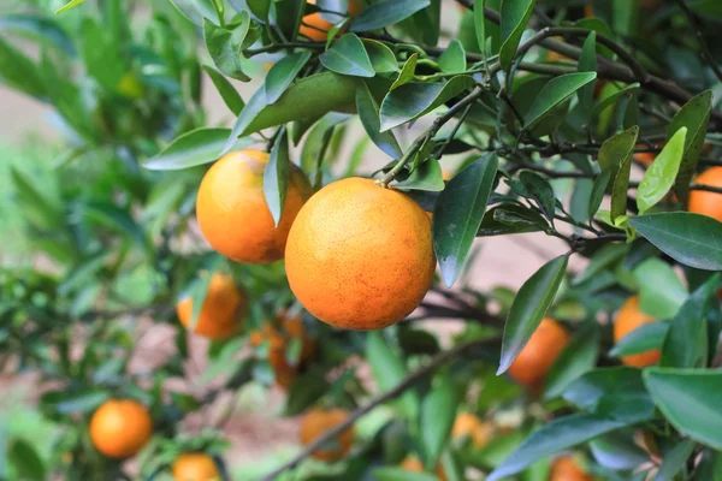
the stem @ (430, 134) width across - 0.004 meters.
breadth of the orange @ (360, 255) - 0.070 meters.
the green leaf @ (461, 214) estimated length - 0.064 meters.
